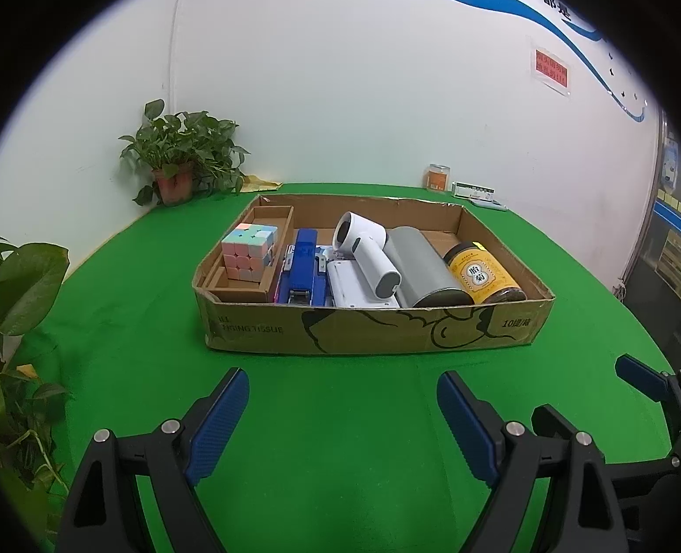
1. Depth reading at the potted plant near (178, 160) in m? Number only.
0.721
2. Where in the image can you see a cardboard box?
(371, 330)
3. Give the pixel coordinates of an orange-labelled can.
(437, 177)
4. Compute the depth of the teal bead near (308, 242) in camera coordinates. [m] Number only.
not visible
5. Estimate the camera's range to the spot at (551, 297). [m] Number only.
0.256
